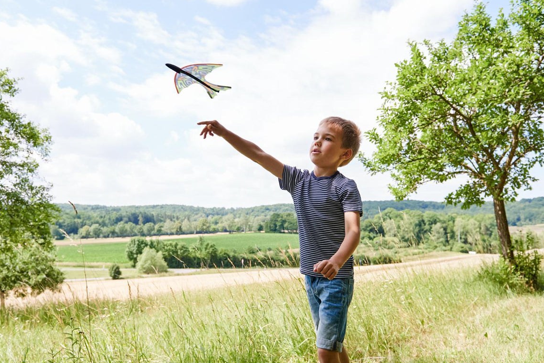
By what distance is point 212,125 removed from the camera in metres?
2.49

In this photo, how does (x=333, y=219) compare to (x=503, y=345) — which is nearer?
(x=333, y=219)

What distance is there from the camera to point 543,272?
9.32m

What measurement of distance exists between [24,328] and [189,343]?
19.8 feet

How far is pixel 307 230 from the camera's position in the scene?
243 cm

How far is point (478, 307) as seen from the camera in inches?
237

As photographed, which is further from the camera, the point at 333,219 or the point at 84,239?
the point at 84,239

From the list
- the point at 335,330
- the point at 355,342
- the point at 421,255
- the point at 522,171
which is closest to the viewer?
the point at 335,330

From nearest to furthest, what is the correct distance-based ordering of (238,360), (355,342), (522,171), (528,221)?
(238,360), (355,342), (522,171), (528,221)

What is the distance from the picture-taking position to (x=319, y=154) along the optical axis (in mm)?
2493

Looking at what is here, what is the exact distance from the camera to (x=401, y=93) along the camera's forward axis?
872 cm

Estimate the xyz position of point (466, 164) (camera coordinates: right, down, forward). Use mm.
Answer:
(4395, -382, 8715)

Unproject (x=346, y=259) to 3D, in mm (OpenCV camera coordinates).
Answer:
(404, 427, 2055)

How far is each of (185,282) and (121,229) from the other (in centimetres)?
3861

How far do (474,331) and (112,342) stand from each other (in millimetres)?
3977

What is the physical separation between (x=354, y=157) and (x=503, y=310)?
15.6ft

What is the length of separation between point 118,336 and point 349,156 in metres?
2.73

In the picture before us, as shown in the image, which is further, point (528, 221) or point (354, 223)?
point (528, 221)

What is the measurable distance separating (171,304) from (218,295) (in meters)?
1.05

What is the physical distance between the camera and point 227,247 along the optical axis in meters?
34.2

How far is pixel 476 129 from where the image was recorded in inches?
337

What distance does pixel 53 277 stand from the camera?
15.7 meters

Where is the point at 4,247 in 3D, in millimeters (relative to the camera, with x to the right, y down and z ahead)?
(-9414, 2328, 12646)
